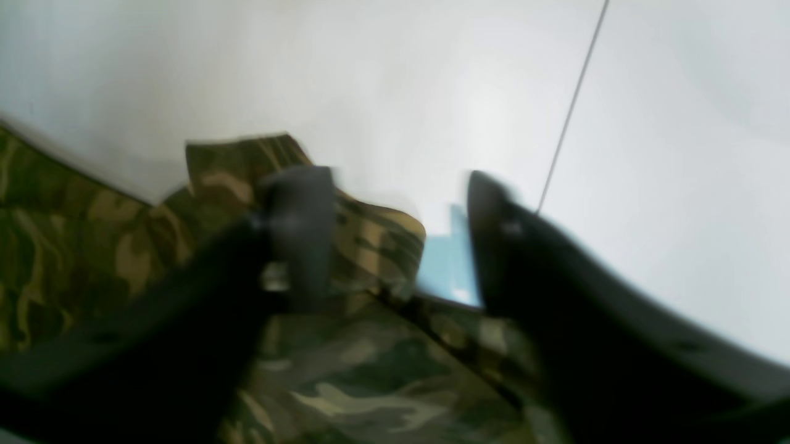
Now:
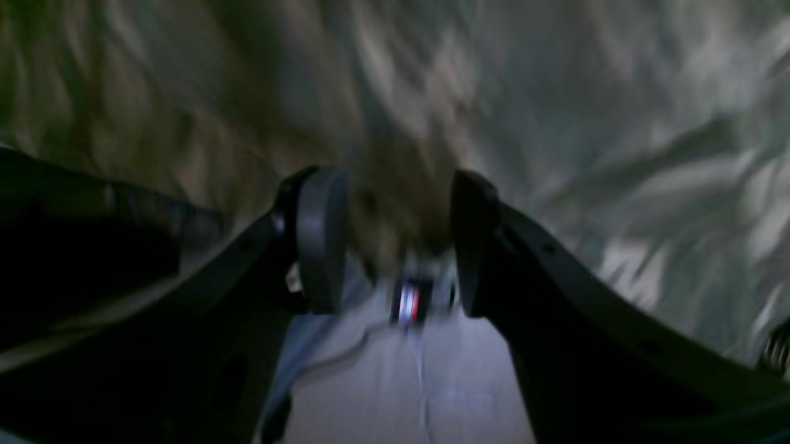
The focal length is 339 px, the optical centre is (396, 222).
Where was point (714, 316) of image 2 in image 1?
out of view
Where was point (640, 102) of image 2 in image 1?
out of view
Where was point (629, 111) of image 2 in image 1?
out of view
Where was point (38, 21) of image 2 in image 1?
out of view
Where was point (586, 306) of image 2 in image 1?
on the gripper
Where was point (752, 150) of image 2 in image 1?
out of view
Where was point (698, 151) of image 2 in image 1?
out of view
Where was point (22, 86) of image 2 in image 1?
out of view
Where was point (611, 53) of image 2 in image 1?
out of view
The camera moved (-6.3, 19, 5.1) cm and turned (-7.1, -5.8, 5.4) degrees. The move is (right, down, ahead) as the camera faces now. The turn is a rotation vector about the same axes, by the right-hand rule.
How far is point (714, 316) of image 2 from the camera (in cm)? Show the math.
Match in image 1: out of view, so can't triangulate
Estimated depth: about 17.0 cm
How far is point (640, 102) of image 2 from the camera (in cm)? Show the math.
Match in image 1: out of view, so can't triangulate
Estimated depth: about 15.8 cm
